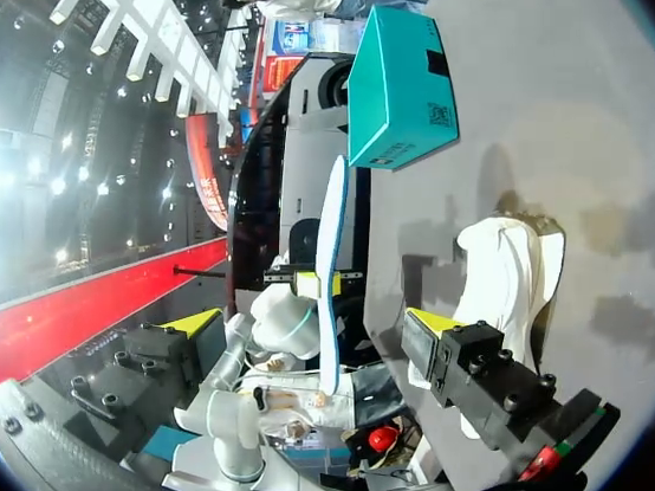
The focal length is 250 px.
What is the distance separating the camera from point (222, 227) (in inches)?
263.76

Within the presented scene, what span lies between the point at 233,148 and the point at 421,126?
720.1 cm

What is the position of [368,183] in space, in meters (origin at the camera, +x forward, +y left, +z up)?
(2.685, -0.456, 0.672)

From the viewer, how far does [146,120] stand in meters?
4.580

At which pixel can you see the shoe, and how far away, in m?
(508, 272), 0.185 m

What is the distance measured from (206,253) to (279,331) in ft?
23.678

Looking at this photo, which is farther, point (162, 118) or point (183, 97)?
point (183, 97)

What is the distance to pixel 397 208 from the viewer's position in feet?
2.334

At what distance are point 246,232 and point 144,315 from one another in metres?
4.892

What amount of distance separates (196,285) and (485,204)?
7383mm

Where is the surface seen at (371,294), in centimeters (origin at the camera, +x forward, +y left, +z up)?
(97.4, -17.6, -19.3)

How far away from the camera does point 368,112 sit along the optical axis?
703 mm

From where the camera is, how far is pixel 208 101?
6.316 m

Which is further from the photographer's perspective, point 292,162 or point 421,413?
point 292,162

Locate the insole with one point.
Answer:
[332,259]

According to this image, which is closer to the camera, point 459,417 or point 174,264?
point 459,417

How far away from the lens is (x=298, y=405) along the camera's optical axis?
1.251 meters

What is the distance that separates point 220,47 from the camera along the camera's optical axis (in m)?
5.818

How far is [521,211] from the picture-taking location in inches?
9.75
